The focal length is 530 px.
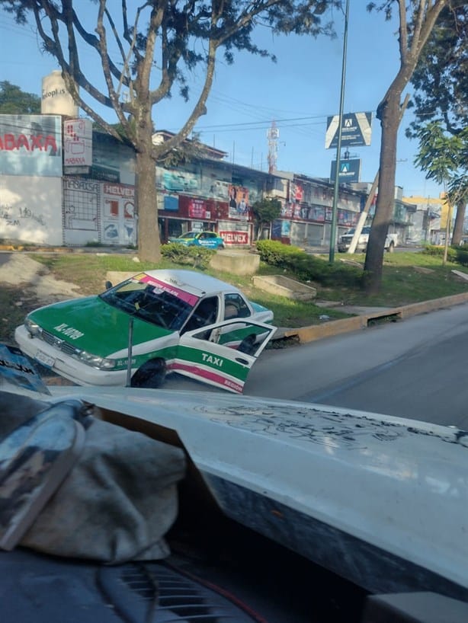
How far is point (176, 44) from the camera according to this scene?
681 inches

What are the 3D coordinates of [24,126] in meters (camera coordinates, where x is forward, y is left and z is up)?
(27.48, 10.87, 9.56)

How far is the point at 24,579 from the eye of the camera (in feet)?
3.81

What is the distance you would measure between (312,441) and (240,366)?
4.54 meters

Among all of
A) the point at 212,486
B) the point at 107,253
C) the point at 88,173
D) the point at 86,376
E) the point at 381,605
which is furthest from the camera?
the point at 88,173

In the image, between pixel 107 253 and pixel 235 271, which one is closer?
pixel 235 271

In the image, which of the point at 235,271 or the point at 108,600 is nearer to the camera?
the point at 108,600

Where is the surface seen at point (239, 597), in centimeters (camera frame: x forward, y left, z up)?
(138, -1, -74)

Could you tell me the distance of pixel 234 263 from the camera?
18.2 meters

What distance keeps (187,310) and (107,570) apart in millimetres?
5816

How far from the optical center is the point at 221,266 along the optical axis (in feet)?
59.9

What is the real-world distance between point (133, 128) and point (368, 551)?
1683cm

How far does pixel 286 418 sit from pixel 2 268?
11976 mm

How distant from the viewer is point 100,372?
5.81 metres

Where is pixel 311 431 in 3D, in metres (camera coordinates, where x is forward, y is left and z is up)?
(2.46, -0.36, -0.56)

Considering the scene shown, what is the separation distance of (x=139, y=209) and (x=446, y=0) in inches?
506

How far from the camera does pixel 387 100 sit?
1847 centimetres

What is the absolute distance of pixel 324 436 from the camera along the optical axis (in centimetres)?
232

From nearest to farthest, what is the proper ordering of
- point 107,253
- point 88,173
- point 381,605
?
point 381,605 < point 107,253 < point 88,173

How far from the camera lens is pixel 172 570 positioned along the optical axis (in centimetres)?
142

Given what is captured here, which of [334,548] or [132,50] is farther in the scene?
[132,50]

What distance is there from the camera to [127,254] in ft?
65.9

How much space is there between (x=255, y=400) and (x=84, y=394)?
49.1 inches
